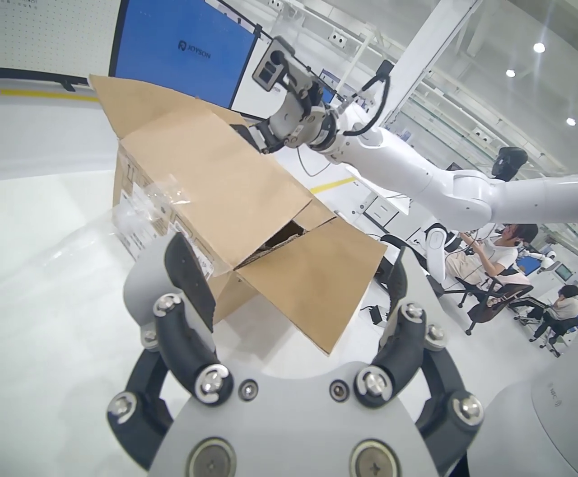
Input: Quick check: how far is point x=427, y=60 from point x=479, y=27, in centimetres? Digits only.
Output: 156.8
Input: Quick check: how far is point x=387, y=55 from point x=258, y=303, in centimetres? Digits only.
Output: 721.6
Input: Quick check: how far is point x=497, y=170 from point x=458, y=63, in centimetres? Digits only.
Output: 592.8
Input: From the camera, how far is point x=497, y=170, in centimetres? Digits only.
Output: 155.6
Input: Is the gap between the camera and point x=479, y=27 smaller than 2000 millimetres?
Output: No
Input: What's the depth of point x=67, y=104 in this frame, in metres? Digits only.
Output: 1.478
